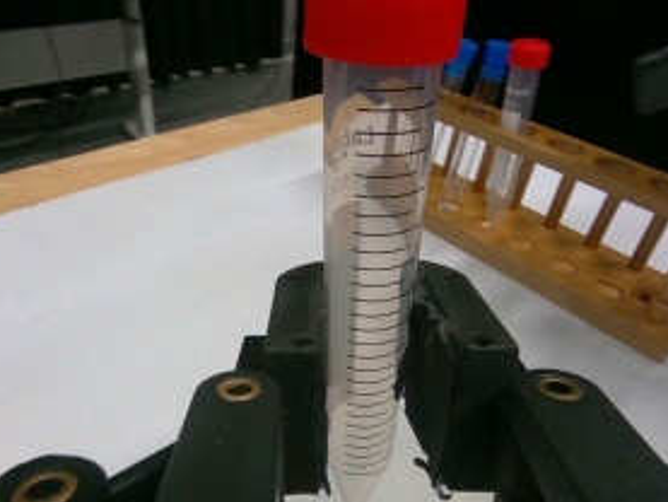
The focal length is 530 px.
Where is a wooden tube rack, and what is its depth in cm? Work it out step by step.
Pixel: (642, 305)
Edge pixels: (550, 299), (608, 153)
Apparent size = √((608 - 550)² + (299 - 153)²) = 157 px
Real size ≈ 9.0 cm
Distance from the camera = focal length · real size / apparent size = 530 · 9.0 / 157 = 30.4 cm
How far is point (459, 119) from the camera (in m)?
0.327
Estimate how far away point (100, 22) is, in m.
1.570
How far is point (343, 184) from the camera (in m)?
0.070
